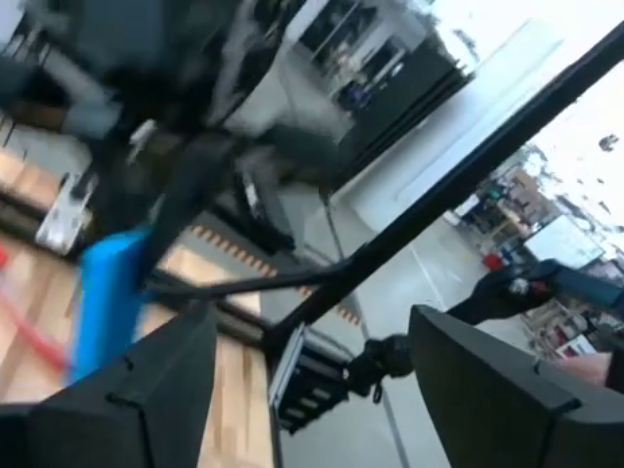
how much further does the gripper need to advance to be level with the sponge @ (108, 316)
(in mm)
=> 78 millimetres
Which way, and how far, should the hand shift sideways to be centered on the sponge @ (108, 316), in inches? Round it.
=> left 3 inches
